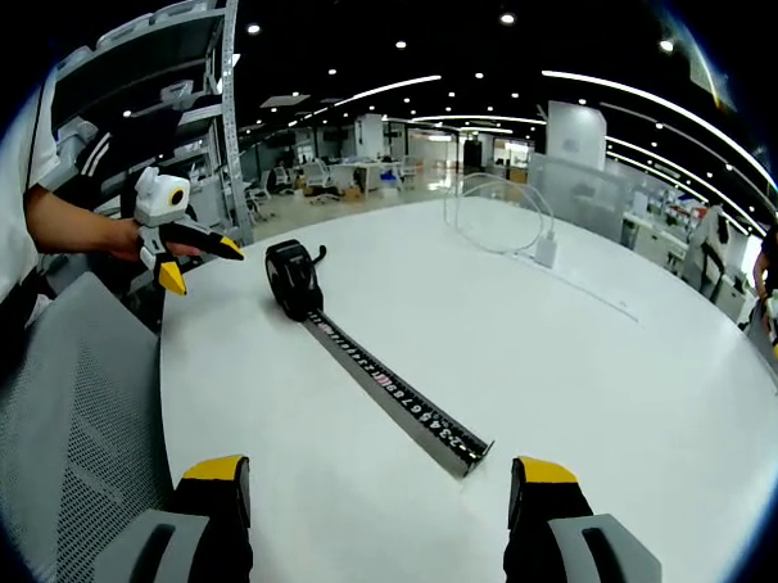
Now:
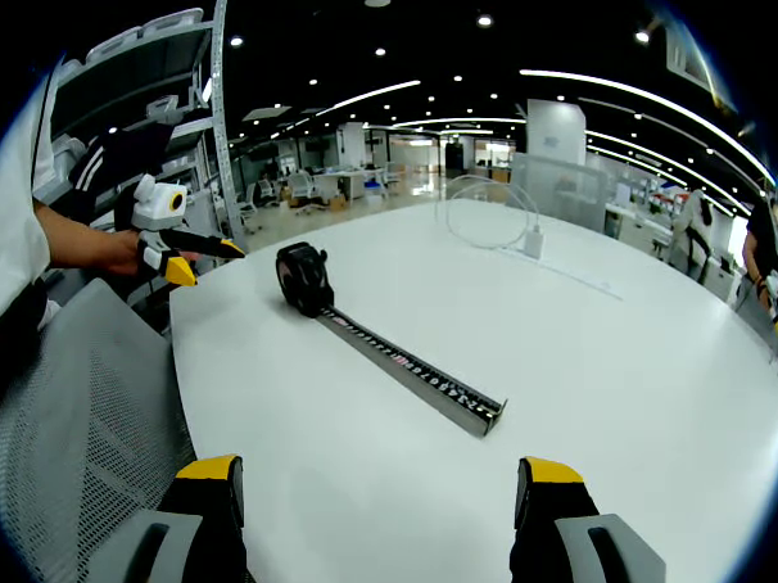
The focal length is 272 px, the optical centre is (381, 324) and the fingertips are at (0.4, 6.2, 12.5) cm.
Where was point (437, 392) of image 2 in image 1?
[417, 422]
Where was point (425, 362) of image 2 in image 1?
[409, 386]
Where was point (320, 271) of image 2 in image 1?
[308, 273]
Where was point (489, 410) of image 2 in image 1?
[473, 450]
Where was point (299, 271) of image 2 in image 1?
[286, 272]
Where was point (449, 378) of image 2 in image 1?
[434, 407]
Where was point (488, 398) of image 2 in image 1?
[474, 436]
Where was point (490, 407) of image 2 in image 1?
[474, 447]
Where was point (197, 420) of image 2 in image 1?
[171, 424]
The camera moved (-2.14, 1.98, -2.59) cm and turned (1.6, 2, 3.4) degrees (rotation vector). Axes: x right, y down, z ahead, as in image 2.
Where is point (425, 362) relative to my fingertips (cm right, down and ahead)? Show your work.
Same point in image 1: (409, 386)
Lens distortion: small
Without the rotation = (409, 386) rotated by (-1.6, -2, -3.4) degrees = (403, 392)
Disparity in y = 392 - 362 = 30 px
Pixels from centre = 392 - 324 = 68 px
Depth = (focal length × move down - pixels from centre × move ahead) / disparity = (272 × 1.98 - 68 × (-2.59)) / 30 = (538.56 - (-176.12)) / 30 = 714.68 / 30 = 23.8 cm
Right of the camera ≈ 4.0 cm
Down from the camera ≈ 3.4 cm
Offset = (right, down, depth) - fingertips = (4.0, 3.4, 23.8) - (0.4, 6.2, 12.5) = (3.6, -2.8, 11.3) cm
Between the fingers? no
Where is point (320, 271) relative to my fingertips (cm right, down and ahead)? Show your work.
Same point in image 1: (308, 273)
Lens distortion: small
Without the rotation = (308, 273) rotated by (-1.6, -2, -3.4) degrees = (295, 285)
Disparity in x = 295 - 320 = -25 px
Pixels from centre = 295 - 381 = -86 px
Depth = (focal length × move right - pixels from centre × move ahead) / disparity = (272 × (-2.14) - (-86) × (-2.59)) / (-25) = (-582.08 - 222.74) / (-25) = -804.82 / (-25) = 32.2 cm
Right of the camera ≈ -7.4 cm
Down from the camera ≈ -6.5 cm
Offset = (right, down, depth) - fingertips = (-7.4, -6.5, 32.2) - (0.4, 6.2, 12.5) = (-7.8, -12.7, 19.7) cm
Between the fingers? no
